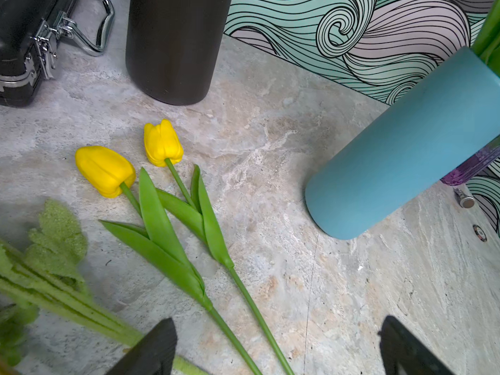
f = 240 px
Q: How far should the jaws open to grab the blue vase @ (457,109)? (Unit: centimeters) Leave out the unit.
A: 8.2
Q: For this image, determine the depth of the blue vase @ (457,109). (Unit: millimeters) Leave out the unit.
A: 192
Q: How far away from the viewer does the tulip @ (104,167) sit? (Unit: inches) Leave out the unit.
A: 7.9
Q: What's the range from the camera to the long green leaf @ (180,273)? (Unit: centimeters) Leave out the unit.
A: 20.2
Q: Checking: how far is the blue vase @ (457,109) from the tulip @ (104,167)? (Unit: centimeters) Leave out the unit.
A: 29.6
